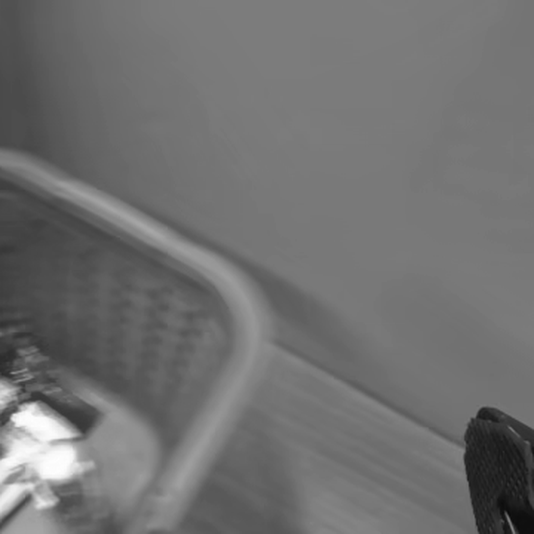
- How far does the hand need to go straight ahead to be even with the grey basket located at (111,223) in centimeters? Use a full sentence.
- For the fingertips to be even with the grey basket located at (111,223), the arm must advance 26.5 centimeters.
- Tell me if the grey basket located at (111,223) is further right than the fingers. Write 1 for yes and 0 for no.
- 0
